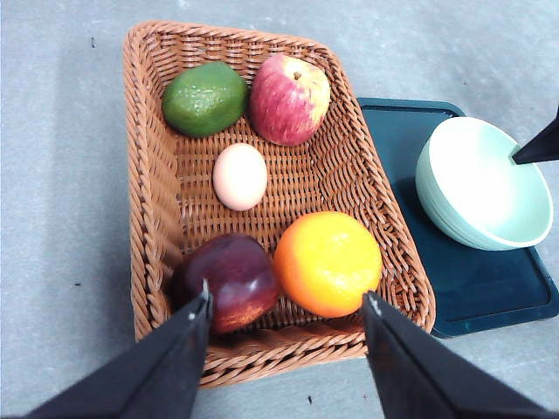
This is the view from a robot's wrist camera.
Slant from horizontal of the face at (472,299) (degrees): 1
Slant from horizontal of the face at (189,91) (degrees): 27
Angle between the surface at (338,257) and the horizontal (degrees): 11
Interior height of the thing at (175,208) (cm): 6
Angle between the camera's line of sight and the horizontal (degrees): 56
